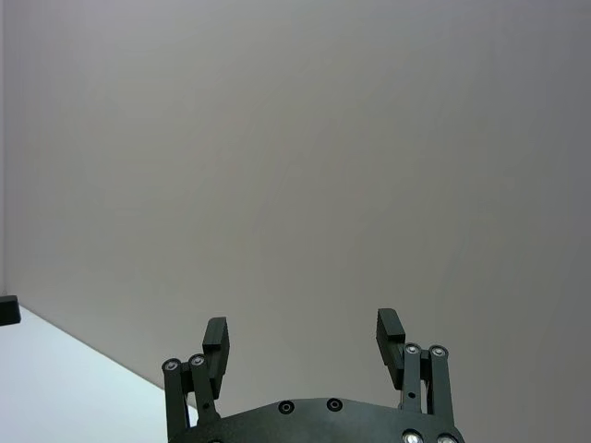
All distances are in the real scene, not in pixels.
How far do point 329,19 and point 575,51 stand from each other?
178mm

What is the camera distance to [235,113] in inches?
14.55

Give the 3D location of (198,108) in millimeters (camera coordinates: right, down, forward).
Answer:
(-104, -125, 400)

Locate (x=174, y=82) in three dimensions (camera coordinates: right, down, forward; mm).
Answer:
(-137, -161, 419)

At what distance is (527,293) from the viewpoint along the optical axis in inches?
9.31

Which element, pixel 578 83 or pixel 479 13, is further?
pixel 479 13

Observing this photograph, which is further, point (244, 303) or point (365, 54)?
point (244, 303)

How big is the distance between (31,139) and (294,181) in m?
0.563

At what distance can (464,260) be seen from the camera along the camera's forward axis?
0.257 m

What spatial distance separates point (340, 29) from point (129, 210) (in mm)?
348

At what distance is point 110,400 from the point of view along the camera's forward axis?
41.7 cm

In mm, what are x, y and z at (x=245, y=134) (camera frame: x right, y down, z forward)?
(-47, -88, 365)

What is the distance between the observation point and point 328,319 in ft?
1.062

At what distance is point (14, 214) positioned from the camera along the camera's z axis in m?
0.706

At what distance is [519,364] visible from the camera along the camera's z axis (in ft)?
0.792

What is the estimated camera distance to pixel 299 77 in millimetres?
325

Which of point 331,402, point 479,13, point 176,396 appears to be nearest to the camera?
point 331,402

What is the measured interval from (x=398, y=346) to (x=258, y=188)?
0.794 ft

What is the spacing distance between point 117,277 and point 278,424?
1.558 feet

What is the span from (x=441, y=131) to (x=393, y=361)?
182 millimetres

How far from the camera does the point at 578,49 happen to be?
0.213 meters

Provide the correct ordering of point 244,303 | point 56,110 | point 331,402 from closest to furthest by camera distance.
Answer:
point 331,402, point 244,303, point 56,110

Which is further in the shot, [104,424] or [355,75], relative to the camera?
[104,424]
